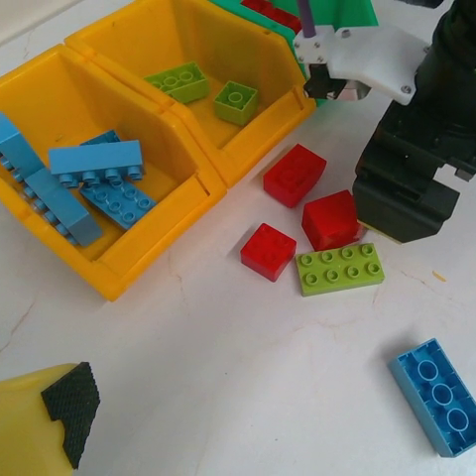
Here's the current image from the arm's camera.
Would you mind estimating how wide the small red brick at [269, 252] is in mm? Answer in a sentence.
The breadth of the small red brick at [269, 252] is about 34 mm.
Which one is closer up, the blue brick at [442, 404] or the small red brick at [269, 252]? Answer in a sentence.
Of the blue brick at [442, 404] and the small red brick at [269, 252], the shallower in depth is the blue brick.
Can you estimate how wide the blue brick at [442, 404] actually is in mm? Answer in a sentence.
The blue brick at [442, 404] is approximately 37 mm in width.
